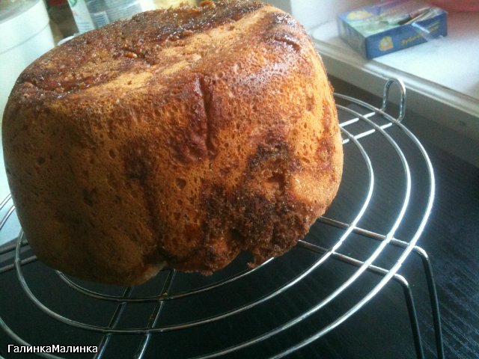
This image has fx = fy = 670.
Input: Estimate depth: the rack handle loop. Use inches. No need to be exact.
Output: From the viewpoint of this photo, the rack handle loop is 22 in away.
